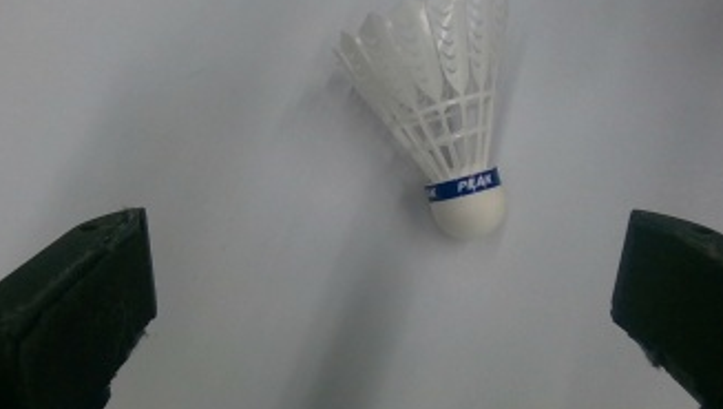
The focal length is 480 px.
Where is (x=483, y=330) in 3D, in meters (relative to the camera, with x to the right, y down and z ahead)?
(0.044, 0.046, 0.178)

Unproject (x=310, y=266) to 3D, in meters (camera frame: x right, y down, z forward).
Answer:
(-0.019, 0.023, 0.182)

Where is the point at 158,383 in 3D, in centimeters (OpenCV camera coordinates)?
(-7.3, 6.5, 17.1)

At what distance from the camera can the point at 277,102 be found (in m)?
0.199

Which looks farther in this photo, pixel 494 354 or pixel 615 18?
pixel 615 18

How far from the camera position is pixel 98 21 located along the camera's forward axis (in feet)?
0.684

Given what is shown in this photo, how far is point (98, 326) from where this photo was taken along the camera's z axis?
6.9cm

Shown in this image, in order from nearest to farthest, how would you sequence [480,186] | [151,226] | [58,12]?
1. [480,186]
2. [151,226]
3. [58,12]

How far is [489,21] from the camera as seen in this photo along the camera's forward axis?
0.155 metres

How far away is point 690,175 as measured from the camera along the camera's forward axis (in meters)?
0.194

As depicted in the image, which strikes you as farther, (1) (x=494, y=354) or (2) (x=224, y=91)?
(2) (x=224, y=91)

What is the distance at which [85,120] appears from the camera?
0.196 meters

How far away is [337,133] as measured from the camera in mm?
196

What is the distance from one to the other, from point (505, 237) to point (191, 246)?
4.76 inches

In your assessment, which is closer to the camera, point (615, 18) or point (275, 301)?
point (275, 301)

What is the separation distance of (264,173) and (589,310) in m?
0.134

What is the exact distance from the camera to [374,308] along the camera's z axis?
0.179 metres

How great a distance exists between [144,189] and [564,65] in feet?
0.597

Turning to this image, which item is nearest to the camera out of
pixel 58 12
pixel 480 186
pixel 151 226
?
pixel 480 186

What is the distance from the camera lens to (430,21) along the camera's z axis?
150 millimetres

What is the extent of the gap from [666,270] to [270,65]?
0.563 ft

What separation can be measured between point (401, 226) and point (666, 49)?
13.8cm
